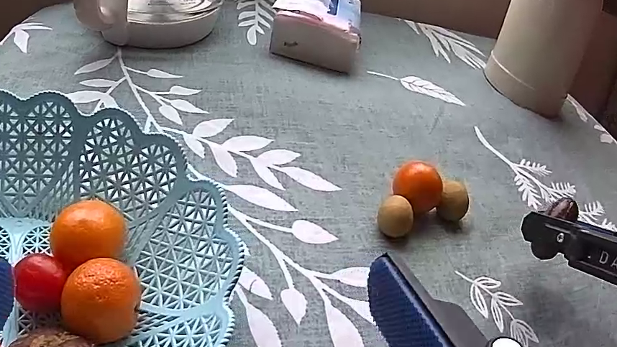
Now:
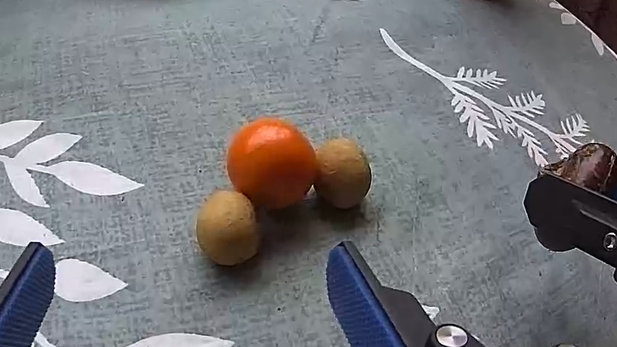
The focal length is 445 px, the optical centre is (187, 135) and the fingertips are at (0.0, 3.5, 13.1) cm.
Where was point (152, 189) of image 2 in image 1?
[347, 192]
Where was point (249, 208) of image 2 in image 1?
[410, 205]
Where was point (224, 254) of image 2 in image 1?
[394, 229]
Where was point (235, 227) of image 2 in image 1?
[403, 213]
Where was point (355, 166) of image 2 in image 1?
[462, 197]
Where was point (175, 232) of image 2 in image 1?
[361, 216]
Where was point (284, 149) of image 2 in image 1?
[429, 178]
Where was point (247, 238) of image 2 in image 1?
[408, 221]
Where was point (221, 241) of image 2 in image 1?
[394, 221]
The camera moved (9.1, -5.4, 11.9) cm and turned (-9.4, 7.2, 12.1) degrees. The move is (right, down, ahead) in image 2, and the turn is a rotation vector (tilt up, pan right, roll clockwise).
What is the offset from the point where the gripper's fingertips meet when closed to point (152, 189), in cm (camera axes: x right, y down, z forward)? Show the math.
Same point in image 1: (347, 192)
Lens distortion: too large to triangulate
Depth by eye ≈ 19.3 cm
Right of the camera = (x − centre x) × depth / focal length = (152 − 187) × 19.3 / 445 = -1.5 cm
Down from the camera = (y − centre y) × depth / focal length = (189 − 135) × 19.3 / 445 = 2.3 cm
From the fingertips = (right, down, depth) − fingertips = (-1.5, 2.3, 19.3) − (0.0, 3.5, 13.1) = (-1.5, -1.2, 6.2) cm
Between the fingers? no
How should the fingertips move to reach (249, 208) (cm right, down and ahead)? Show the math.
Same point in image 1: (410, 205)
Lens distortion: large, but it mostly cancels out here
Corrected for the turn = (410, 205) rotated by (9.4, -7.2, -12.1) degrees = (345, 90)
Disparity in y = 90 − 208 = -118 px
Pixels from centre = 90 − 135 = -45 px
Depth = (focal length × move down − pixels from centre × move ahead) / disparity = (445 × (-5.4) − (-45) × 11.9) / (-118) = (-2403 − (-535.5)) / (-118) = -1867.5 / (-118) = 15.8 cm
Right of the camera = (x − centre x) × depth / focal length = (249 − 187) × 15.8 / 445 = 2.2 cm
Down from the camera = (y − centre y) × depth / focal length = (208 − 135) × 15.8 / 445 = 2.6 cm
From the fingertips = (right, down, depth) − fingertips = (2.2, 2.6, 15.8) − (0.0, 3.5, 13.1) = (2.2, -0.9, 2.7) cm
Between the fingers? no
